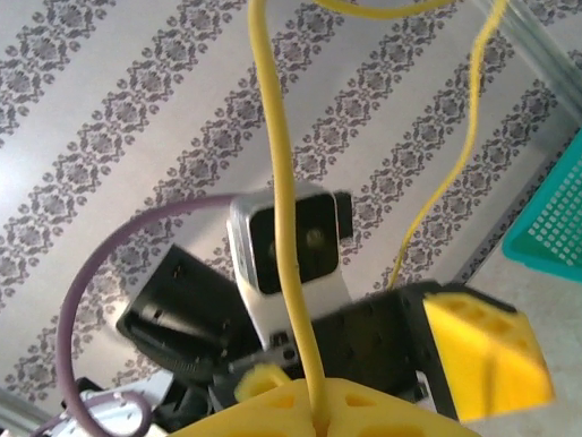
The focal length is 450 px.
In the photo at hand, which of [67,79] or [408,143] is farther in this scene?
[408,143]

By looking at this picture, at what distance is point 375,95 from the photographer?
756 mm

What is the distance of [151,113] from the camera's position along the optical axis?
2.280 feet

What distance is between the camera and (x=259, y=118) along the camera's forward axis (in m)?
0.726

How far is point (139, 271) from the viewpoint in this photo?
2.383ft

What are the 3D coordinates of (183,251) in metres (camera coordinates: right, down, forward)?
(-0.064, 0.020, 0.269)

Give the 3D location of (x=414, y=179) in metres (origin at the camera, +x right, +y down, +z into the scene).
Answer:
(0.222, -0.070, 0.792)

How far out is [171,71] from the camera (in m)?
0.691

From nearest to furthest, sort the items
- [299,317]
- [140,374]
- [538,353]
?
[299,317]
[538,353]
[140,374]

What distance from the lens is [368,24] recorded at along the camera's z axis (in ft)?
2.413

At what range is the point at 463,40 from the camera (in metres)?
0.769

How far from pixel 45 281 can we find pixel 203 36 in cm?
44.9

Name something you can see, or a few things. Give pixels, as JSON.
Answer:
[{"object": "yellow cable", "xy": [279, 183]}]

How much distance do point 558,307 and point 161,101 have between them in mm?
642

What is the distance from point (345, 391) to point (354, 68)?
0.725 meters

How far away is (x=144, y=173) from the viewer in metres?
0.706

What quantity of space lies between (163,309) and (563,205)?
0.551 meters

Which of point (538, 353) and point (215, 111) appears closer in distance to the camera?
point (538, 353)
